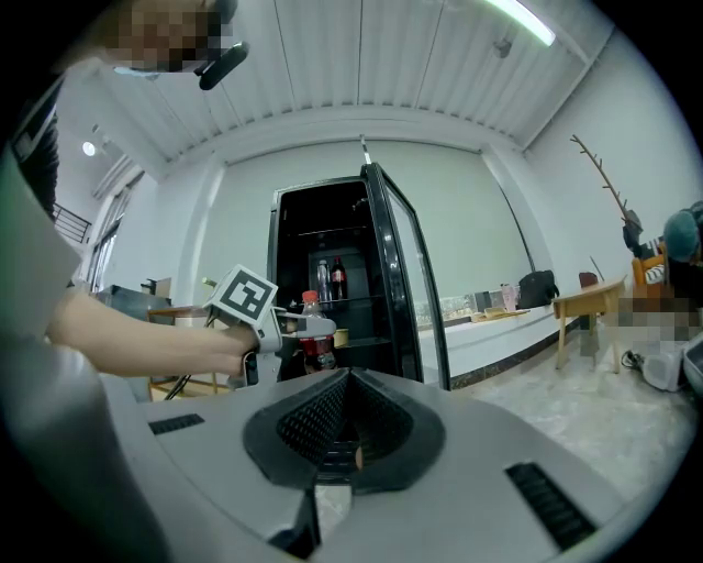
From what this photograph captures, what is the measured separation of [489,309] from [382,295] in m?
1.222

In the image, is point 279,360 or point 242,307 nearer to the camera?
point 242,307

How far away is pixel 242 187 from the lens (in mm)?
1434

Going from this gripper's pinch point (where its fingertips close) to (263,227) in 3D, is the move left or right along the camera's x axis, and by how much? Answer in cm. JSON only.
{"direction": "left", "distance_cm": 79.1}

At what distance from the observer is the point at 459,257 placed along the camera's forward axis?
129.1 cm

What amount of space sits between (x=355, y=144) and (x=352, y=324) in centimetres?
199.7

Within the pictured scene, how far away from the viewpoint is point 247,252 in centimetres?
126.5

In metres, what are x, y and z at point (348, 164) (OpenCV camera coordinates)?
(-0.044, -1.237, 1.502)

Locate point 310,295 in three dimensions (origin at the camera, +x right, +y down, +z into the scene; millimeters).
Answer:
(-81, 23, 308)

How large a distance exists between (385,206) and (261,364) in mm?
474

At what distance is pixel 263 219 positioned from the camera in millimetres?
1337

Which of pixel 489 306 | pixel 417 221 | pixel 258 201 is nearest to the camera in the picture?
pixel 417 221

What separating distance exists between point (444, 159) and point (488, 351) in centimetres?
211.5

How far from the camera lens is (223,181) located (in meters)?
1.466

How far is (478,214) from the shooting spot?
1.424 metres

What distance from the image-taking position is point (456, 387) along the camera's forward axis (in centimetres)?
84.5

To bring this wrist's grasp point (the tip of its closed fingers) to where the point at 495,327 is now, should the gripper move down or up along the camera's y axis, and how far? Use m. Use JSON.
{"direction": "down", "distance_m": 0.258}

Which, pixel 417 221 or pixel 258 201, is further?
pixel 258 201

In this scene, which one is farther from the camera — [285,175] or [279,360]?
[285,175]

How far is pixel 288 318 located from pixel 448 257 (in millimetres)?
1417

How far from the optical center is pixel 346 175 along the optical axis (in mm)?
1463

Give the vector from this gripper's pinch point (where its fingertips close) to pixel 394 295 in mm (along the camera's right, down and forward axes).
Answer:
(113, -22, 300)

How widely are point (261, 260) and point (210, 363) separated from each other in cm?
127.9

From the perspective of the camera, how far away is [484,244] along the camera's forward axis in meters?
1.344

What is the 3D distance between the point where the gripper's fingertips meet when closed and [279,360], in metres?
0.151

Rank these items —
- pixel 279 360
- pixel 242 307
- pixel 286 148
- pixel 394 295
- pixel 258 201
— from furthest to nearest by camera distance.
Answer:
pixel 286 148
pixel 258 201
pixel 394 295
pixel 279 360
pixel 242 307

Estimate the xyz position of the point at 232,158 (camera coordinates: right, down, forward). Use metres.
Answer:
(-1.506, -1.552, 1.491)
